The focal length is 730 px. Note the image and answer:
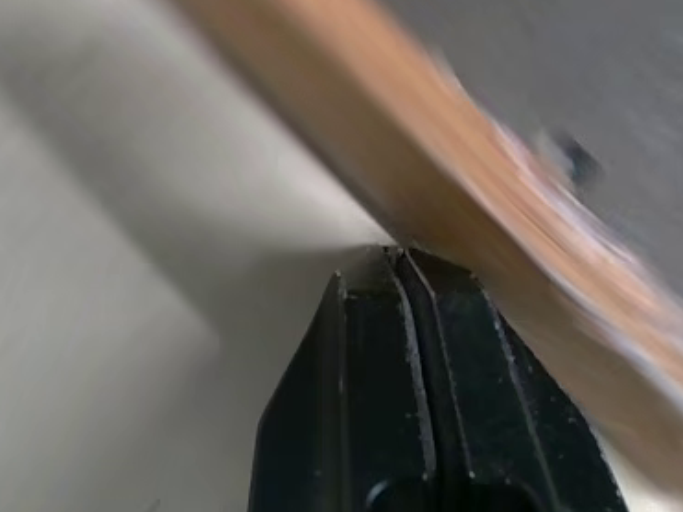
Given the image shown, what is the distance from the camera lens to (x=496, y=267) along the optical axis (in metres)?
0.084

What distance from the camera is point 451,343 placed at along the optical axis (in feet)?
0.225

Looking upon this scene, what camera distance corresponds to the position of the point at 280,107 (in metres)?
0.092

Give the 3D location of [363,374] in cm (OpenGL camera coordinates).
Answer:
(0.2, -1.1, -6.5)

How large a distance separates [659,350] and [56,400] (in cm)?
6.8

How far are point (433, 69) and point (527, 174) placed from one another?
15mm

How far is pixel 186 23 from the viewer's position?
90mm

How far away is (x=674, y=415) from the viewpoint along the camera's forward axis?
0.082 m

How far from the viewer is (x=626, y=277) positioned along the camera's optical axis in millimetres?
79

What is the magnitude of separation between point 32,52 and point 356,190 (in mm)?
41

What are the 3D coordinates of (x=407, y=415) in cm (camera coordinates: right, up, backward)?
(0.6, -1.4, -6.2)

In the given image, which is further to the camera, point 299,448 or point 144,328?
point 144,328

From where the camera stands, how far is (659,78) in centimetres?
10.2

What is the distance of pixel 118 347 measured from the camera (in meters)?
0.088

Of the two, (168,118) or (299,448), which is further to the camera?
(168,118)

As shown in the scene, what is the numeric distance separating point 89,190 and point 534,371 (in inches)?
2.04

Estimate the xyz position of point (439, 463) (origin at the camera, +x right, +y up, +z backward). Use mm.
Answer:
(8, -17, -59)

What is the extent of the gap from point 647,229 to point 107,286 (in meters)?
0.069

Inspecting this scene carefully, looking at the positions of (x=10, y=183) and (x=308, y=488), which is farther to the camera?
(x=10, y=183)

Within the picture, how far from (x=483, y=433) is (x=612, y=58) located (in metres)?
0.062

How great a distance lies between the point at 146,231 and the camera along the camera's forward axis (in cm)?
8.4
